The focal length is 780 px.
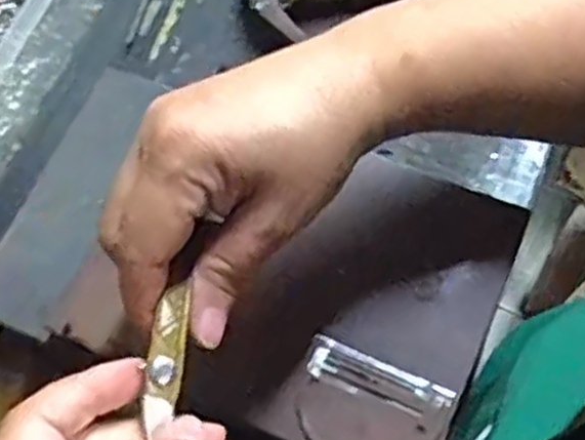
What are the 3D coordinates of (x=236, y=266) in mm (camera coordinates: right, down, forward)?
(-18, 15, 258)

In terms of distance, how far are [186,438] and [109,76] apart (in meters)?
0.238

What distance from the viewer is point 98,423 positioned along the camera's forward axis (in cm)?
24.8

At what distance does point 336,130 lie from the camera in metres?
0.249

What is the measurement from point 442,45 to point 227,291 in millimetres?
109

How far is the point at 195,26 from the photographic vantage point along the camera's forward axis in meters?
0.516

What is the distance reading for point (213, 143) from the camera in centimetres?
23.8

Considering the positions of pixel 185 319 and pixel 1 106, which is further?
pixel 1 106

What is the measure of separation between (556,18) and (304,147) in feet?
0.331

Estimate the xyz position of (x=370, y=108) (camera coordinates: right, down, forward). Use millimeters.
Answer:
(26, -37, 254)

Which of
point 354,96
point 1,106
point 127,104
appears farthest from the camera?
point 1,106

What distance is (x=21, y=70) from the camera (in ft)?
1.743

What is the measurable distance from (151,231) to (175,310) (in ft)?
0.095

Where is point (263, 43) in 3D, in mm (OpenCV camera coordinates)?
(-18, -113, 501)

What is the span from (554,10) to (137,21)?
31.8cm

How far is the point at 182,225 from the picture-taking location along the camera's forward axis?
245 millimetres

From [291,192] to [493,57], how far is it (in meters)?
0.084

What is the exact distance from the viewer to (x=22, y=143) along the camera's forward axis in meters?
0.507

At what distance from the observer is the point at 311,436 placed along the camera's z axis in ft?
1.050

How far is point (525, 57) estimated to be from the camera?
0.264m

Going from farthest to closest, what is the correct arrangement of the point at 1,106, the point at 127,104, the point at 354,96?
1. the point at 1,106
2. the point at 127,104
3. the point at 354,96

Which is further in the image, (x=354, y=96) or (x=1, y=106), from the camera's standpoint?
(x=1, y=106)
